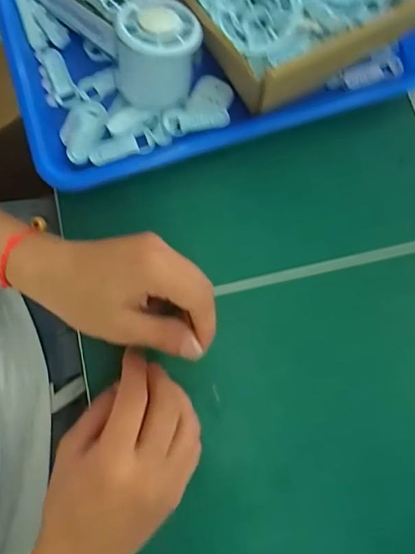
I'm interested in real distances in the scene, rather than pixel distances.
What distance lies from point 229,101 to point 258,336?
18.1 centimetres

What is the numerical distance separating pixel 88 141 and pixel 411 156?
0.266 metres

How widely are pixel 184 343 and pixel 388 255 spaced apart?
0.175m

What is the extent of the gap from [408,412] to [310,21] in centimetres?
27.9

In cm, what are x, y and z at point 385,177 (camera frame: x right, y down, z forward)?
(15.3, -8.9, 37.0)

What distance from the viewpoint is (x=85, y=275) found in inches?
10.00

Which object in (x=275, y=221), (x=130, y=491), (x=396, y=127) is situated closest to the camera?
(x=130, y=491)

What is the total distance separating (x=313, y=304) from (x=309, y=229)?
9.8cm

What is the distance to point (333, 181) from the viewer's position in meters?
0.378

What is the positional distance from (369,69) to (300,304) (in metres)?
0.198

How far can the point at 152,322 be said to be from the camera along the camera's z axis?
0.263 meters

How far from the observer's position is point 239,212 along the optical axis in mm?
393

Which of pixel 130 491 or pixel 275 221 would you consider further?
pixel 275 221

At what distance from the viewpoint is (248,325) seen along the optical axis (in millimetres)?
328

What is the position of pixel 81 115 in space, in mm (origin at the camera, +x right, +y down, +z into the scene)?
(-100, -128, 312)

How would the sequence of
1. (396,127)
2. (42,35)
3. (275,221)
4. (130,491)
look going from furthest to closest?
1. (275,221)
2. (396,127)
3. (42,35)
4. (130,491)

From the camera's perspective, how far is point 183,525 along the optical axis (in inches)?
12.51

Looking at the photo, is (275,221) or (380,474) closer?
(380,474)

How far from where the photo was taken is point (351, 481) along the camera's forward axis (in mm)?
326

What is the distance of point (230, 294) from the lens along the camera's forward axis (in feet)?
1.070

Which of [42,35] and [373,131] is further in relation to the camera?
[373,131]

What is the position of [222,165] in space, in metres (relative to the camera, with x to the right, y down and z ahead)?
(0.012, -0.100, 0.362)

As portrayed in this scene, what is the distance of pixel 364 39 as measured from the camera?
0.252 meters
